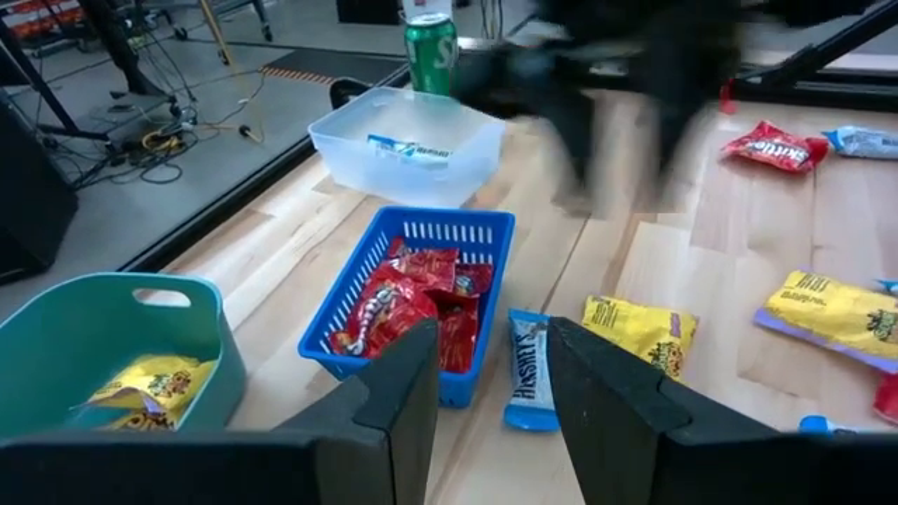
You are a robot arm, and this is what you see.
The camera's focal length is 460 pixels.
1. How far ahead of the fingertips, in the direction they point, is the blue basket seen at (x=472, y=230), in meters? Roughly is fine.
0.25 meters in the pointing direction.
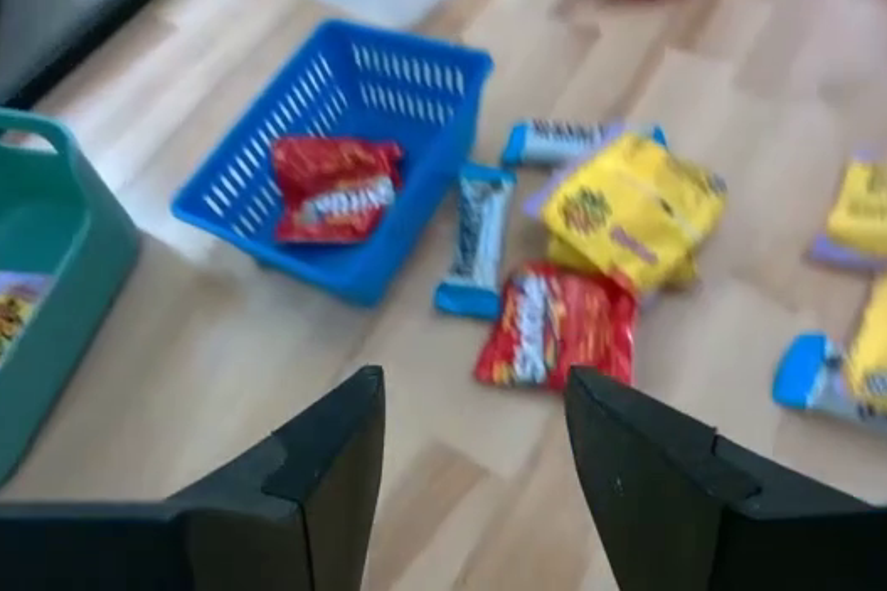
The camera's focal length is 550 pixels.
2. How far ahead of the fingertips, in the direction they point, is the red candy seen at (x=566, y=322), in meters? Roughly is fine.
0.14 meters in the pointing direction.
